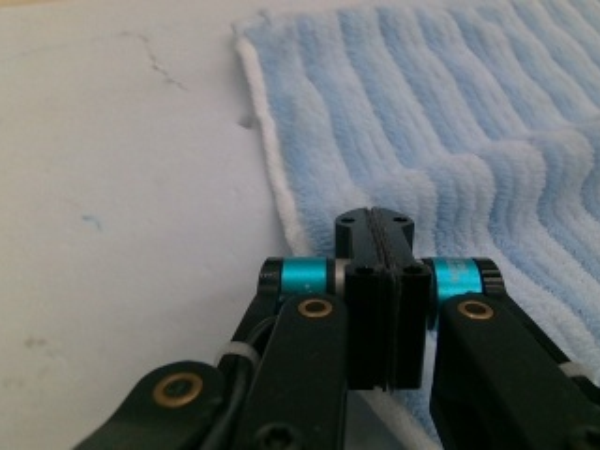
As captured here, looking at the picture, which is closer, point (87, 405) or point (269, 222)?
point (87, 405)

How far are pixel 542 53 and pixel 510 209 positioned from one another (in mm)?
112

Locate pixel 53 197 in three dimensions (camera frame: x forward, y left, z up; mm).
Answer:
(125, 73, 8)

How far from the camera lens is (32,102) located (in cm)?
14.6

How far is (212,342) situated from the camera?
104mm

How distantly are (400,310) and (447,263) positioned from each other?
15 millimetres

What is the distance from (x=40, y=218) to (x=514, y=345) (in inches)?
4.92

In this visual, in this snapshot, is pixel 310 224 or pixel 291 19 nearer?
pixel 310 224

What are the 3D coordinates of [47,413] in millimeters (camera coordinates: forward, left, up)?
(94, 56, -42)

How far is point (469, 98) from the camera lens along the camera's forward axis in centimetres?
15.8

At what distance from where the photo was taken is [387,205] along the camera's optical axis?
0.112m

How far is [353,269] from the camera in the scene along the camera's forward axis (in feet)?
0.253

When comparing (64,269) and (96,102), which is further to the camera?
(96,102)

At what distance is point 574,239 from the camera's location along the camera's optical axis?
125mm

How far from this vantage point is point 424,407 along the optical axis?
0.265 ft

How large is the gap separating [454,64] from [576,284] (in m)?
0.103

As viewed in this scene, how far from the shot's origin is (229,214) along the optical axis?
0.125 meters
